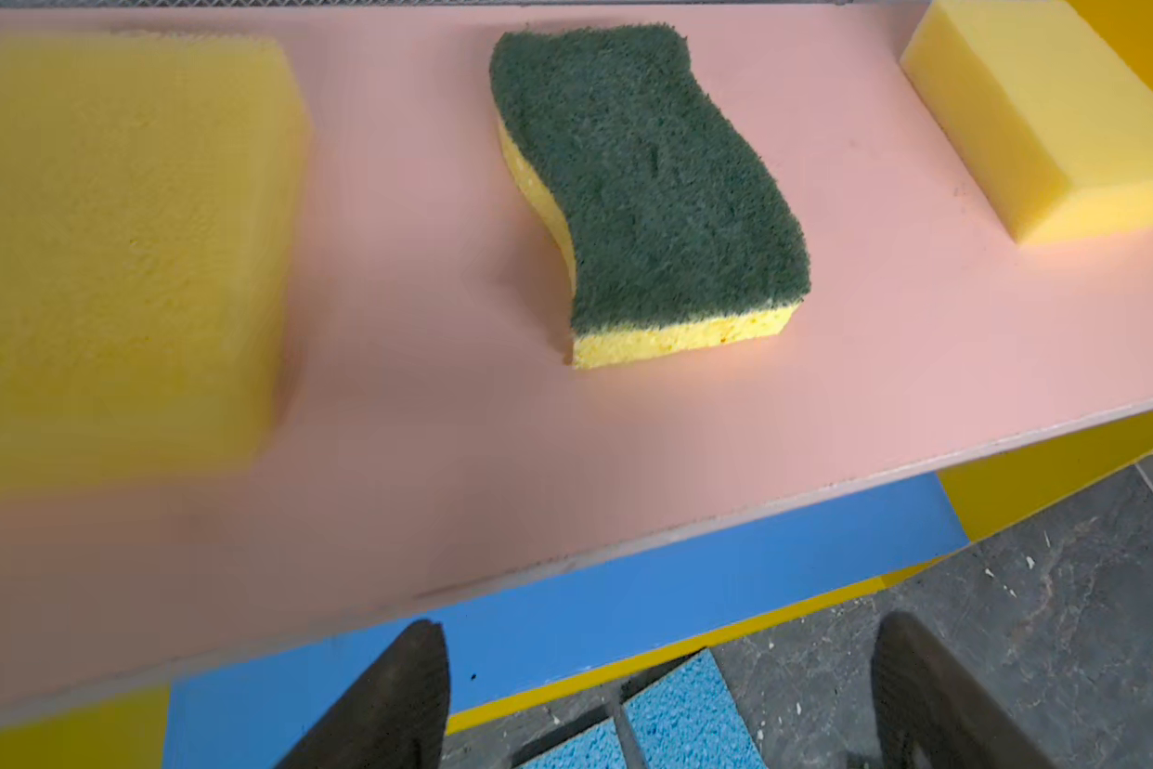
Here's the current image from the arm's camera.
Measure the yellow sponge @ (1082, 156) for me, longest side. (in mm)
Along its longest axis, the yellow sponge @ (1082, 156) measures 111 mm.
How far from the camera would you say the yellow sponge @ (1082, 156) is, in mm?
The photo places the yellow sponge @ (1082, 156) at a depth of 209 mm.
